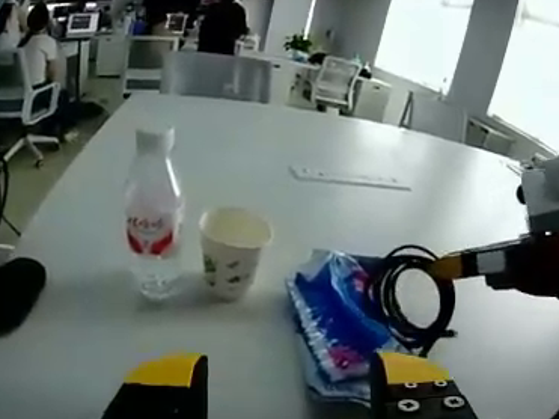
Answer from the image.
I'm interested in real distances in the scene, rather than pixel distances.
[request] What is the Euclidean distance between the point at (62, 136) and the point at (455, 65)?
[reply] 405 centimeters
[request] In this picture, how far from the camera is the point at (130, 42)?
[reply] 215 centimeters
[request] How far would I have to move to get from the point at (100, 275) to the point at (149, 165) in a straight line?
[reply] 16 centimeters
[request] the point at (454, 44) vs the point at (395, 235), which is further away
[reply] the point at (454, 44)
[request] dist the point at (130, 42) to the point at (395, 235)?
[reply] 259 centimeters
[request] Relative to the camera, is the point at (455, 65) nearer than the point at (100, 275)? Return a boolean.
[reply] false
